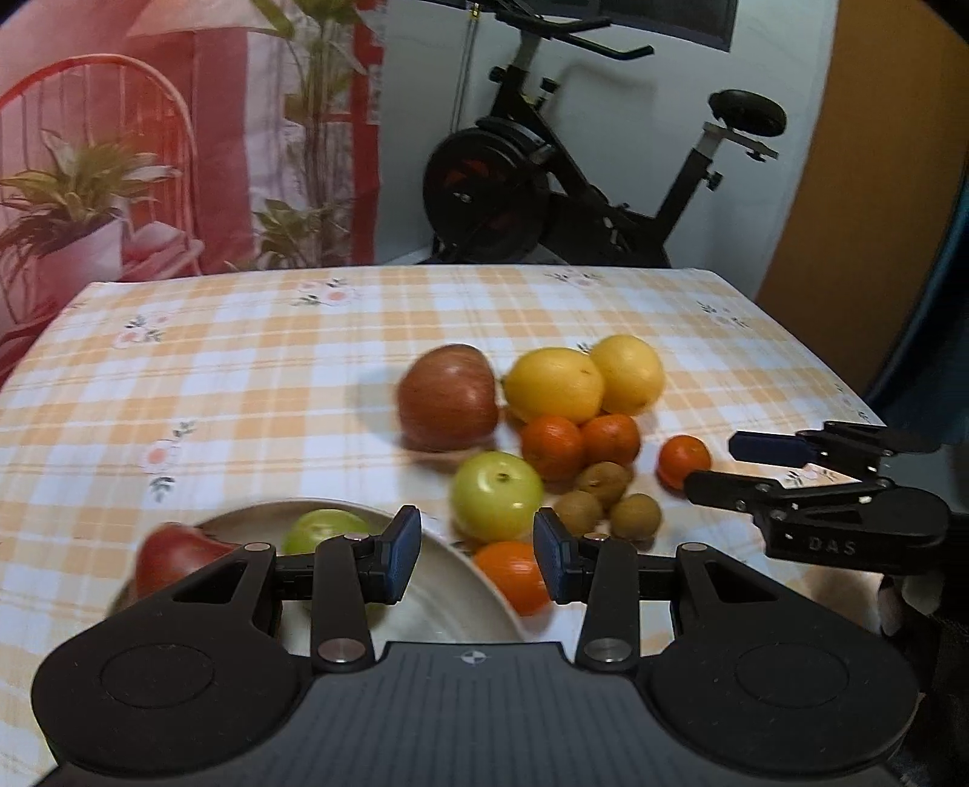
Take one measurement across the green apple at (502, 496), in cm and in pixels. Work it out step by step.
True size ≈ 4.5 cm
Endpoints: (450, 496), (542, 496)
Size in the image = 542 - 450 = 92 px
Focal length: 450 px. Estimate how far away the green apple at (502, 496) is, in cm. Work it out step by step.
Distance from the camera = focal length × true size / size in the image = 450 × 4.5 / 92 = 22.0 cm
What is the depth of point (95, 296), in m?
0.391
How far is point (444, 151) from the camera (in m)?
1.295
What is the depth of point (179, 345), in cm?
33.0
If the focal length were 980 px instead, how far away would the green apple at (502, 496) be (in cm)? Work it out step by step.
Distance from the camera = focal length × true size / size in the image = 980 × 4.5 / 92 = 47.9 cm
